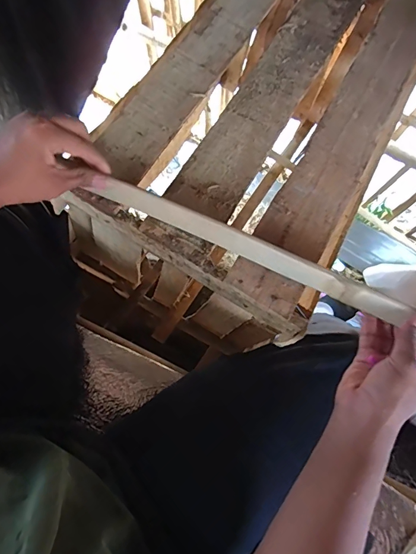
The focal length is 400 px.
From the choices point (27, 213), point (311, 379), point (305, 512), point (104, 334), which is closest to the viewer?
point (305, 512)

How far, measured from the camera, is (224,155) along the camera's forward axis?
515mm

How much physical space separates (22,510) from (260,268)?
0.32 m

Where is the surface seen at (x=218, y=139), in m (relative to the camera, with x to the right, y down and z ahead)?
(0.013, -0.183, 0.525)

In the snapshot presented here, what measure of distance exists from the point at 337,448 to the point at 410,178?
103.7cm

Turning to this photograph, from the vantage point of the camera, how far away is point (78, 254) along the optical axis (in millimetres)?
744

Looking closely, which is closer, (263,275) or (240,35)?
(263,275)

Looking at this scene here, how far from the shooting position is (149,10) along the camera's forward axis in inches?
38.86

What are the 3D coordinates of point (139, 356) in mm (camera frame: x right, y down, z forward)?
(-106, 122, 611)

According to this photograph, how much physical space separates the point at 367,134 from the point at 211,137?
21.7 cm

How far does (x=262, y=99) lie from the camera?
55.5 cm

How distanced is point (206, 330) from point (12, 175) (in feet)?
1.45

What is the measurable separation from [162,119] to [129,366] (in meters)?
0.36

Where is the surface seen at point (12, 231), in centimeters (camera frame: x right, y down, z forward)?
(-28.5, -6.7, 57.0)

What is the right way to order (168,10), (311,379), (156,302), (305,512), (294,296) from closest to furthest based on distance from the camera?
(305,512)
(294,296)
(311,379)
(156,302)
(168,10)

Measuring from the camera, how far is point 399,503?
0.56 metres

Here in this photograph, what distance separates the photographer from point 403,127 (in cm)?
100.8

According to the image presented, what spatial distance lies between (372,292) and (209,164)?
0.25m

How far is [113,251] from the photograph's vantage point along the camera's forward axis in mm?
602

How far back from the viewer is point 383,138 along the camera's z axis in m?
0.57

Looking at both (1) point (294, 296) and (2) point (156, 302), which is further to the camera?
(2) point (156, 302)

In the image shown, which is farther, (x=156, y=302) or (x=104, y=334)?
(x=156, y=302)

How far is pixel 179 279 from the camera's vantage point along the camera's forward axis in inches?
23.09
